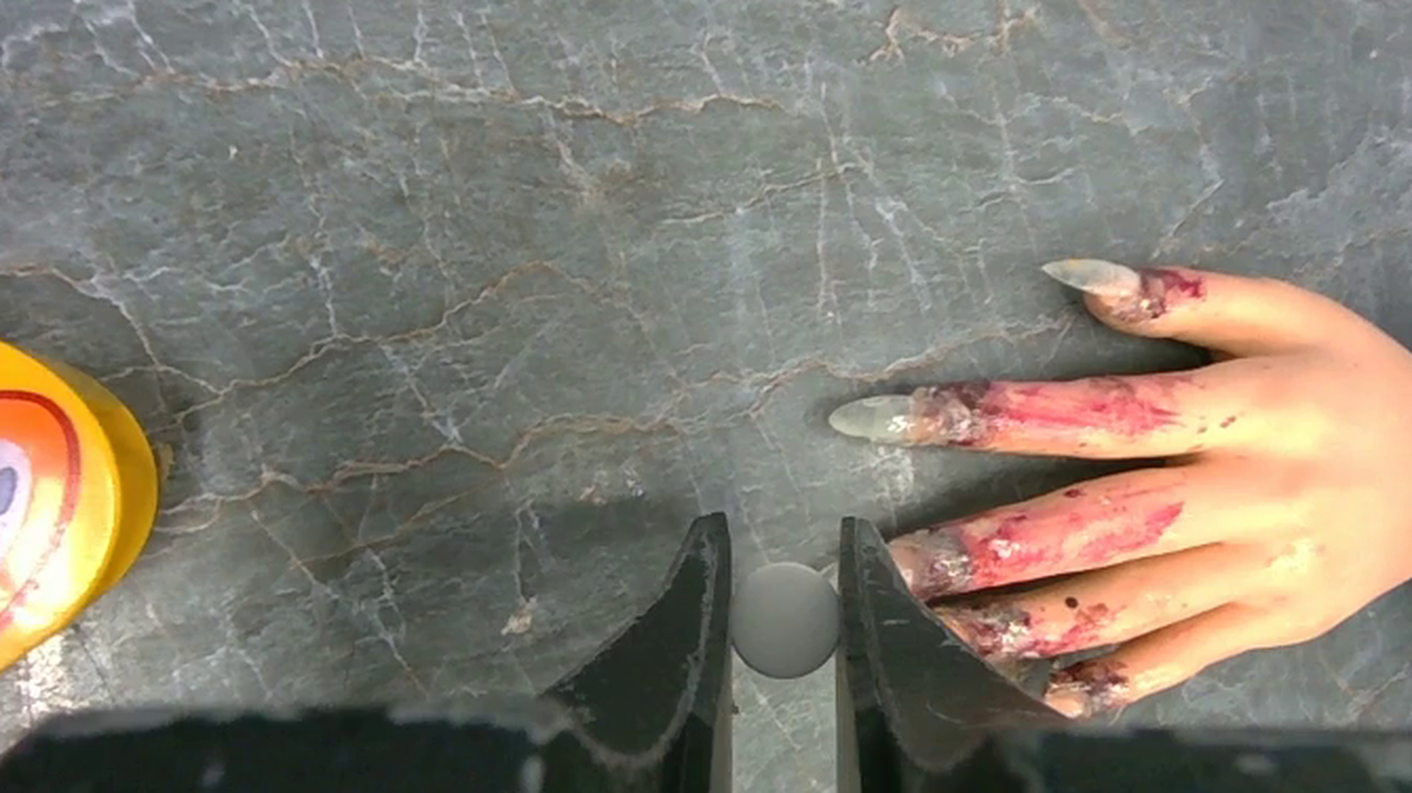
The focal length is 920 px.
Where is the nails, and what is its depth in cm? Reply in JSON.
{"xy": [876, 418], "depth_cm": 17.3}
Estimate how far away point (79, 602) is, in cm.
9.5
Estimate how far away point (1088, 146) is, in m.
0.215
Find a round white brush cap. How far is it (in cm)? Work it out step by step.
Position in the image: (786, 621)
Endpoints: (786, 562), (786, 678)
Size in the image = 678 − 562 = 116 px
Real size ≈ 1.6 cm
Distance from the camera = focal length × real size ÷ size in the image = 920 × 1.6 ÷ 116 = 12.7 cm
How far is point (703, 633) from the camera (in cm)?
9.7
